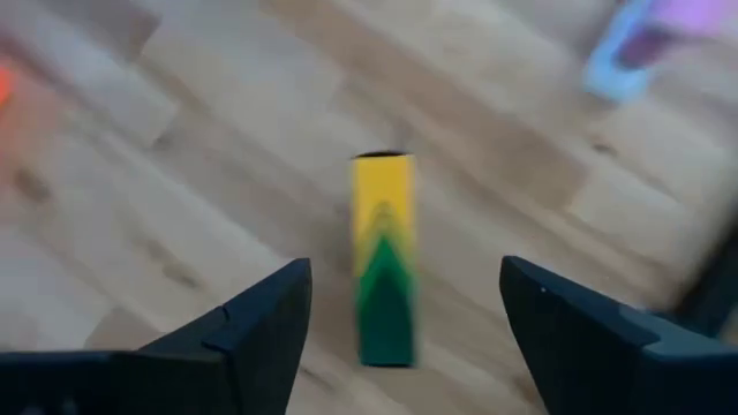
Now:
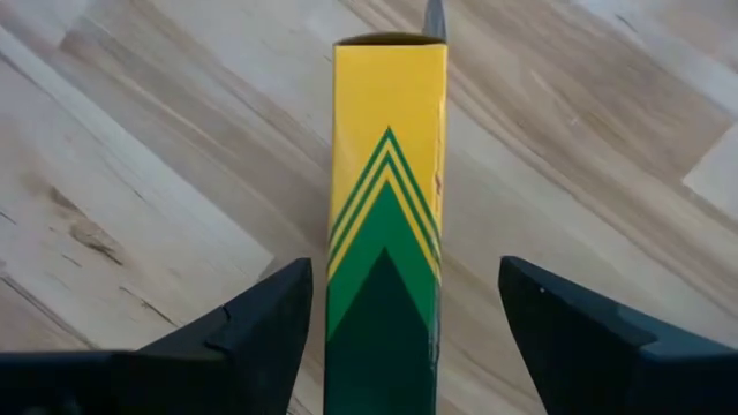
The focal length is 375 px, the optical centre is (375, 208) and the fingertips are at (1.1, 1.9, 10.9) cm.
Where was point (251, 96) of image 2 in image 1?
[287, 170]
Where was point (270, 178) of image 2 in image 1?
[302, 224]
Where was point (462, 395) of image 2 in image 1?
[444, 363]
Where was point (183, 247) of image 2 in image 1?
[243, 273]
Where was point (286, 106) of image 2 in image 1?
[310, 176]
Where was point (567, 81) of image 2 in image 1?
[488, 150]
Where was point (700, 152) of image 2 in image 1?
[573, 191]
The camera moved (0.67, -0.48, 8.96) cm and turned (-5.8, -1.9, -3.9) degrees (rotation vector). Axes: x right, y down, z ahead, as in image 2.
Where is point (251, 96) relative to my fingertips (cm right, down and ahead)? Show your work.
In image 1: (287, 170)
Lens distortion: small
Without the rotation = (287, 170) rotated by (5.8, 1.9, 3.9) degrees = (303, 126)
Parallax in x = 303 - 251 = 52 px
Pixels from centre = 303 - 375 = -72 px
Depth = (focal length * move right - pixels from centre * move ahead) / parallax = (375 * 0.67 - (-72) * 8.96) / 52 = (251.25 - (-645.12)) / 52 = 896.37 / 52 = 17.2 cm
Right of the camera = (x - centre x) * depth / focal length = (251 - 375) * 17.2 / 375 = -5.7 cm
Down from the camera = (y - centre y) * depth / focal length = (96 - 208) * 17.2 / 375 = -5.1 cm
Offset = (right, down, depth) - fingertips = (-5.7, -5.1, 17.2) - (1.1, 1.9, 10.9) = (-6.8, -7.0, 6.3) cm
Between the fingers? no
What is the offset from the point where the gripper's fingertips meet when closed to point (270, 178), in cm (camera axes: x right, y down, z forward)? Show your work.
In image 1: (302, 224)
Lens distortion: small
Without the rotation = (302, 224) rotated by (5.8, 1.9, 3.9) degrees = (315, 181)
Parallax in x = 315 - 270 = 45 px
Pixels from centre = 315 - 375 = -60 px
Depth = (focal length * move right - pixels from centre * move ahead) / parallax = (375 * 0.67 - (-60) * 8.96) / 45 = (251.25 - (-537.6)) / 45 = 788.85 / 45 = 17.5 cm
Right of the camera = (x - centre x) * depth / focal length = (270 - 375) * 17.5 / 375 = -4.9 cm
Down from the camera = (y - centre y) * depth / focal length = (178 - 208) * 17.5 / 375 = -1.4 cm
Offset = (right, down, depth) - fingertips = (-4.9, -1.4, 17.5) - (1.1, 1.9, 10.9) = (-6.0, -3.3, 6.6) cm
Between the fingers? no
